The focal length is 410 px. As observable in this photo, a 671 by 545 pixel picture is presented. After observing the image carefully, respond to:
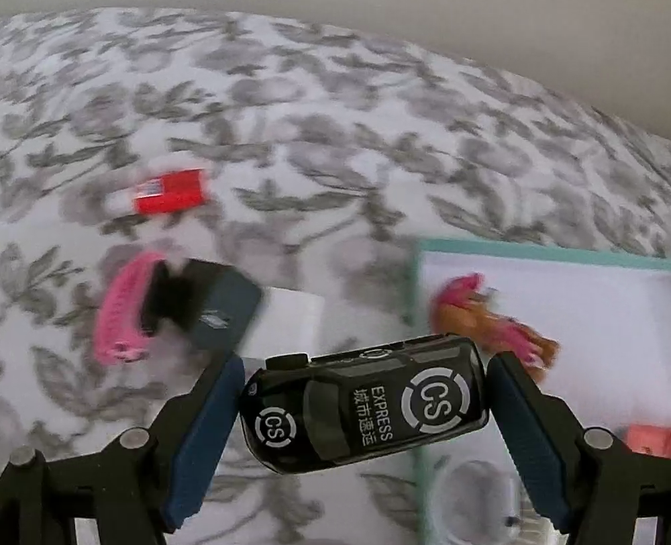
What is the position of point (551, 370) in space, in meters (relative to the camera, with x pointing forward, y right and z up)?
(0.236, 0.139, -0.066)

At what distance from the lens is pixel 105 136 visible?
29.1cm

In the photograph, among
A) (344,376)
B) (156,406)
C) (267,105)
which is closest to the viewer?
(344,376)

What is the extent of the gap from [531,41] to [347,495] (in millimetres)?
496

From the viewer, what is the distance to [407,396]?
10.1 centimetres

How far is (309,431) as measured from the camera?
0.103m

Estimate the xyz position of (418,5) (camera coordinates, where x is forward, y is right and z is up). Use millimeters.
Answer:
(391, 90, 302)

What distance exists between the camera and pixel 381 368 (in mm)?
103

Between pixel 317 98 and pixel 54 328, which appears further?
pixel 317 98

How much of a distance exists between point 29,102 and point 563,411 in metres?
0.471

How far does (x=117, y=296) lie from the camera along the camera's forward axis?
0.220 m

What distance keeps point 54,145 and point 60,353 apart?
0.616ft

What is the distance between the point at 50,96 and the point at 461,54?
0.462 metres

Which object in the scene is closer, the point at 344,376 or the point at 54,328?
the point at 344,376

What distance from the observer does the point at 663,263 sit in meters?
0.262

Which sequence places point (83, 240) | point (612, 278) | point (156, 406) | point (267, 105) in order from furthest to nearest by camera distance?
point (267, 105) → point (612, 278) → point (83, 240) → point (156, 406)

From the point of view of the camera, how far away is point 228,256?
25.4 cm

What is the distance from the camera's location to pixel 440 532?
0.561 feet

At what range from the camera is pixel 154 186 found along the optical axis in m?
0.252

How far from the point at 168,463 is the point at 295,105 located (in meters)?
0.309

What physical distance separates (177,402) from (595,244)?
1.088 ft

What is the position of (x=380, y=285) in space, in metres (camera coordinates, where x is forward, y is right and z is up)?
(0.257, 0.028, -0.008)

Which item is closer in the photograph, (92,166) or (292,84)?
(92,166)
